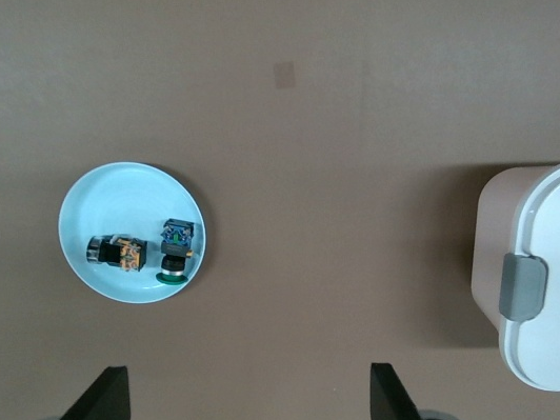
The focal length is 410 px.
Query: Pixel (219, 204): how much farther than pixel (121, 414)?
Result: 38.4 cm
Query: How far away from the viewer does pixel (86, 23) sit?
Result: 48.1 cm
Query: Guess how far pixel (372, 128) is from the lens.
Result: 50.5 cm
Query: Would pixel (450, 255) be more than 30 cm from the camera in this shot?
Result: Yep
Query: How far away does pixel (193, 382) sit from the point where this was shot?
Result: 57.9 cm
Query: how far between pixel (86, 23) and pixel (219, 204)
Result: 26.5 cm
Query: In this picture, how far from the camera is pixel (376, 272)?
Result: 54.3 cm
